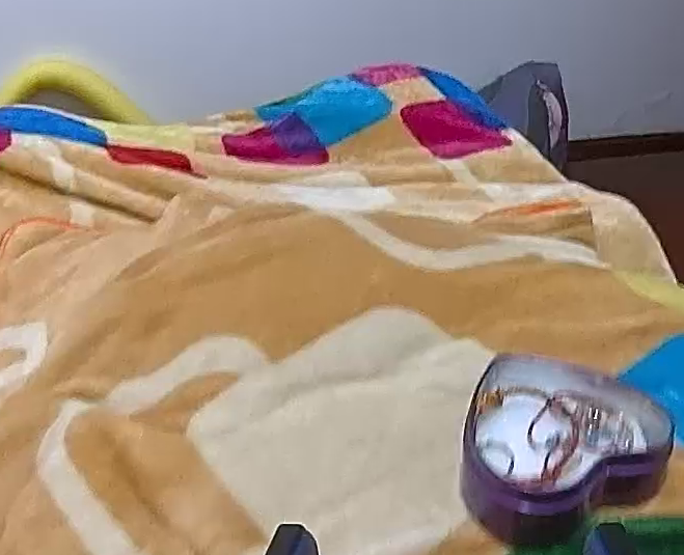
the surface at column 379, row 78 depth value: 80 centimetres.
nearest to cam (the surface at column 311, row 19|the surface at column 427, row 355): The surface at column 427, row 355.
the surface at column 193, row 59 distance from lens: 135 centimetres.
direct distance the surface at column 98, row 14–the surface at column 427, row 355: 121 centimetres.
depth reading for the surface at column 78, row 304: 41 centimetres.
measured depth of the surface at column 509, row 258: 44 centimetres.
